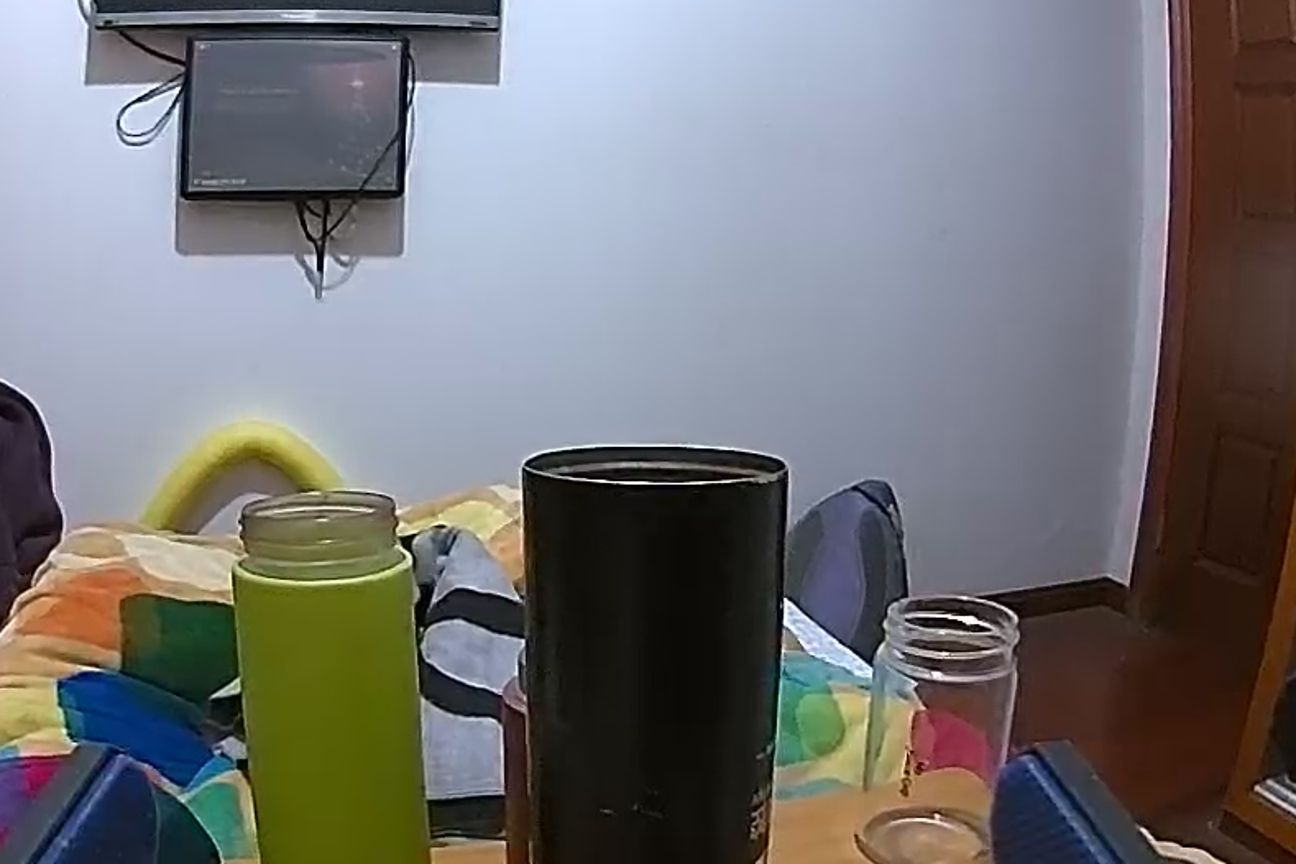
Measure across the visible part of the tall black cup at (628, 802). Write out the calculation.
Real span ≈ 5.8 cm
Opposite edges: (531, 802), (771, 802)
Span in pixels = 771 − 531 = 240 px
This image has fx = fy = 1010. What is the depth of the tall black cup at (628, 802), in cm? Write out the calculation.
Distance = focal length × real span ÷ span in pixels = 1010 × 5.8 ÷ 240 = 24.4 cm
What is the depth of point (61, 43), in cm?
154.3
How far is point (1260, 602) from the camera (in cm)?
204.8
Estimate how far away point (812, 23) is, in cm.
194.5
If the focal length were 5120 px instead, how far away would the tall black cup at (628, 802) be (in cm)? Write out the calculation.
Distance = focal length × real span ÷ span in pixels = 5120 × 5.8 ÷ 240 = 123.7 cm
